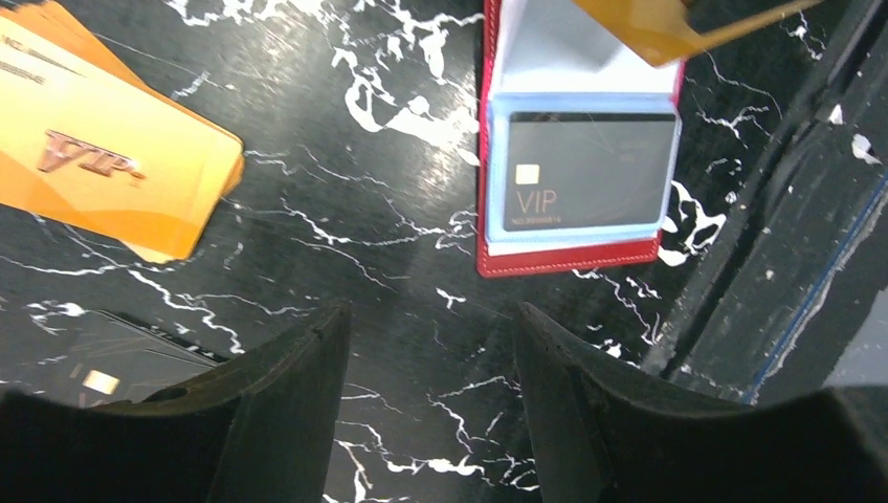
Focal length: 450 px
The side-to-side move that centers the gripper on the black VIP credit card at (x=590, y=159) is 7.4 centimetres to the right.
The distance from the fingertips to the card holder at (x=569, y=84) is 12.6 centimetres.
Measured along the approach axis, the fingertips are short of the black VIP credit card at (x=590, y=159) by 8.7 centimetres.
